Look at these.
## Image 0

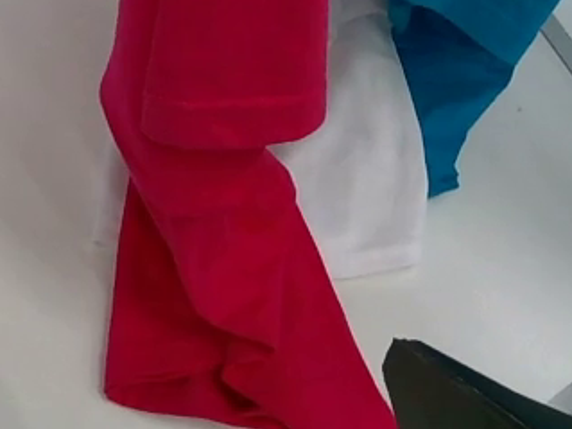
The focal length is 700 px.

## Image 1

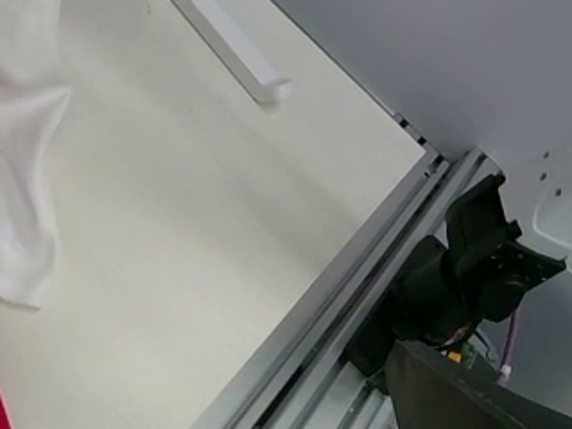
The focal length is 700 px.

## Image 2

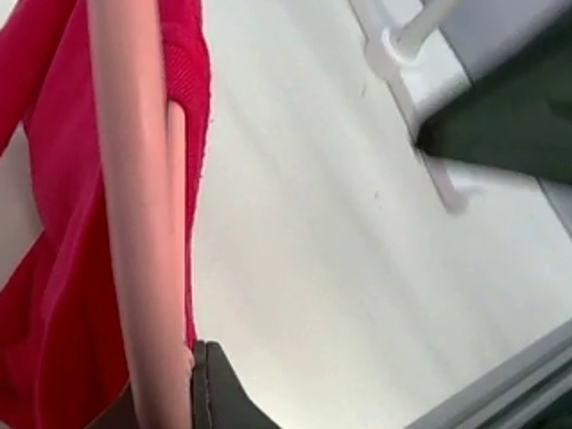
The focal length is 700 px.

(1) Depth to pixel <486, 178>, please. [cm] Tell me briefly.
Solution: 77.4 cm from the camera.
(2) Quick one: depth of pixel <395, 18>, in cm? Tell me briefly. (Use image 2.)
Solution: Around 78.3 cm.
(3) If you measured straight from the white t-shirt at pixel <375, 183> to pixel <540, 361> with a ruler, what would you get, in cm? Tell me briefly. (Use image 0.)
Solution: My estimate is 16.3 cm.
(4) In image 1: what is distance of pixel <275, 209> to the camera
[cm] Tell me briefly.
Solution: Roughly 63.3 cm.
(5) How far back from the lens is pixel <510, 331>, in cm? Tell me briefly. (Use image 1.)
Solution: Depth: 70.1 cm.
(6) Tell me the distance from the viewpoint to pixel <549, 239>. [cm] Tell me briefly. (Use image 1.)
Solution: The camera is 51.8 cm from pixel <549, 239>.
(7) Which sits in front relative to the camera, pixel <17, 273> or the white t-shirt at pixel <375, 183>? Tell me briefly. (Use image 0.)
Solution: Pixel <17, 273>, I think.
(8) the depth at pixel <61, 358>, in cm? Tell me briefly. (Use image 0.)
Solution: Its depth is about 38.4 cm.
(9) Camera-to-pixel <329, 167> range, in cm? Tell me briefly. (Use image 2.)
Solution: I'd say 65.2 cm.
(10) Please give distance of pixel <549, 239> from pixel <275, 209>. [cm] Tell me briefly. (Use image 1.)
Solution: It comes to 22.8 cm.
